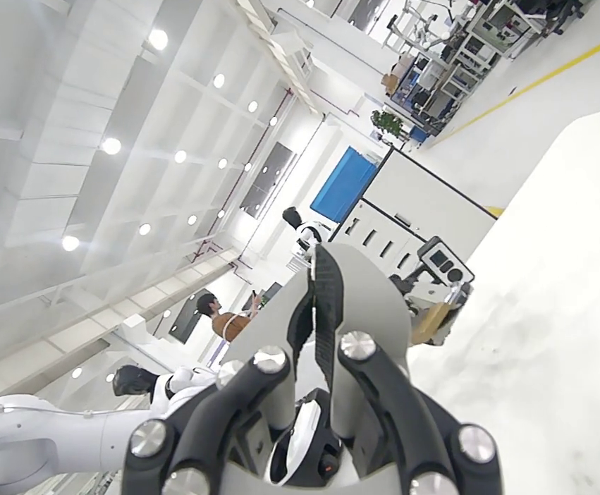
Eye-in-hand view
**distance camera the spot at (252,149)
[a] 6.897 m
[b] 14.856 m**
[a]

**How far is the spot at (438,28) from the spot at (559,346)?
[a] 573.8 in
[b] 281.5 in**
[b]

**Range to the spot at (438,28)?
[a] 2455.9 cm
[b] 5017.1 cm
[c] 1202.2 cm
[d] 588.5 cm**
[d]

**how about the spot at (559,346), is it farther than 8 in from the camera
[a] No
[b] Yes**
[b]

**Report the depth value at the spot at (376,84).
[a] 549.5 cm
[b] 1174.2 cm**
[a]

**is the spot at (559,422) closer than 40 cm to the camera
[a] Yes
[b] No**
[a]

